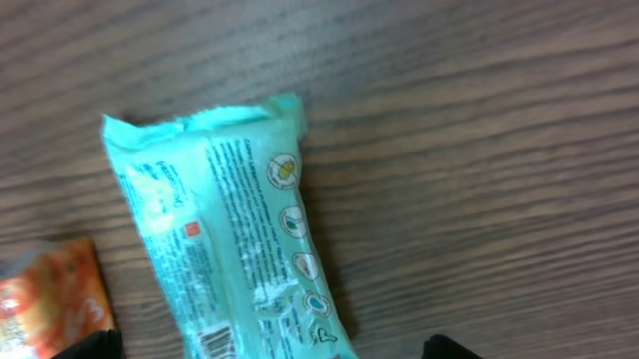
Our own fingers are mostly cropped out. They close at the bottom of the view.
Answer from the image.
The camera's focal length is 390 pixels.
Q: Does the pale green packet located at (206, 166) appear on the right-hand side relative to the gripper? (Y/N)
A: N
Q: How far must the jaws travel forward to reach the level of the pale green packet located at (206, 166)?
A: 0.062 m from the fingertips.
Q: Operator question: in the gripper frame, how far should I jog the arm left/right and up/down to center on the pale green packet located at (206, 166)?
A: Shift 0.024 m left and 0.028 m up.
